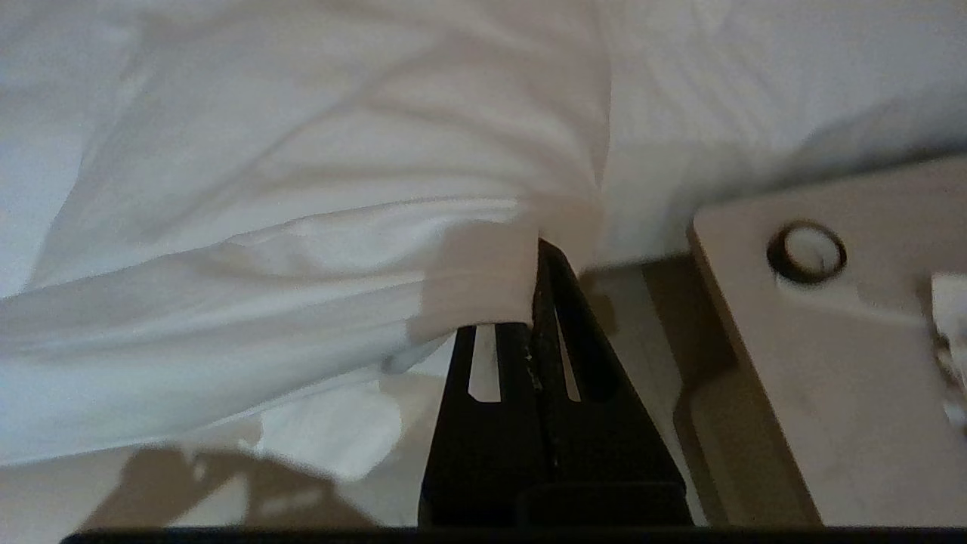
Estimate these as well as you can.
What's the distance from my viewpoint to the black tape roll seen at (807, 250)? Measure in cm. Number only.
44.6
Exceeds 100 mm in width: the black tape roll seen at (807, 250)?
No.
